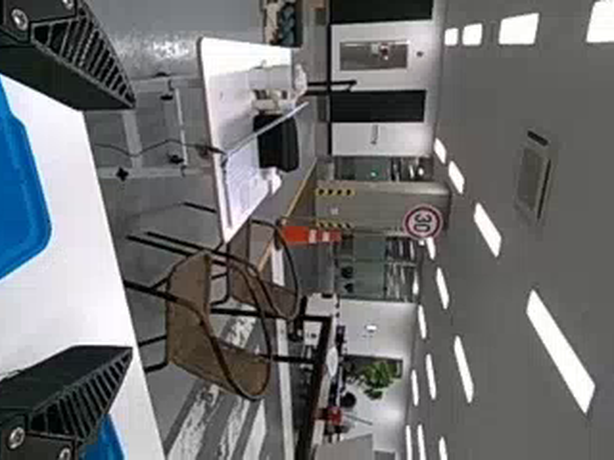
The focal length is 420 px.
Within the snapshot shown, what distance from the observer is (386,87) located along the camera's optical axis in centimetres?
923.4

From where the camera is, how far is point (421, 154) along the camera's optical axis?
9.692 meters

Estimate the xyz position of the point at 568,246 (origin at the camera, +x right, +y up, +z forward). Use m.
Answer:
(2.119, -0.133, 3.453)

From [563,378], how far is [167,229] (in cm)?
333.0

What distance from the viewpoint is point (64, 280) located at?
1.700 feet

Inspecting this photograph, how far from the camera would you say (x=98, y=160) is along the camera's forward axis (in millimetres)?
1737

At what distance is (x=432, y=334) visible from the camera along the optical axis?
29.899ft

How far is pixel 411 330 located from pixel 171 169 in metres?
10.040

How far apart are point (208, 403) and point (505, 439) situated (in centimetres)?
351.9

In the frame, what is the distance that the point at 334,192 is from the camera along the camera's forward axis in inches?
334.65

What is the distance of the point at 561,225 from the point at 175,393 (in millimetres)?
3311

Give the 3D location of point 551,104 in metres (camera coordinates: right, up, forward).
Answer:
(2.209, 1.140, 3.839)

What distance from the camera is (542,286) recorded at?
3.940 metres

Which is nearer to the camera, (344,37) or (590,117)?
(590,117)

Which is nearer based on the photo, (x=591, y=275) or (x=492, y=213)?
(x=591, y=275)

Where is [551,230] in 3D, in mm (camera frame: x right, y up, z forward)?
(2161, -8, 3765)

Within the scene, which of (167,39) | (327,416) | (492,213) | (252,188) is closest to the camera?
(252,188)

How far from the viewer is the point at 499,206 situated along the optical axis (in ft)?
16.954

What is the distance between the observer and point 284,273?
18.888ft

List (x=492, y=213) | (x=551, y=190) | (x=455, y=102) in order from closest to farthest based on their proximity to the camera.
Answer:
(x=551, y=190) < (x=492, y=213) < (x=455, y=102)

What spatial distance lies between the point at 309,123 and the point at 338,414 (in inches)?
269.62

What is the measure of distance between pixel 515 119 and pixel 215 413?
4317 millimetres

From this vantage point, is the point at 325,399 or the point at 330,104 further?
the point at 330,104
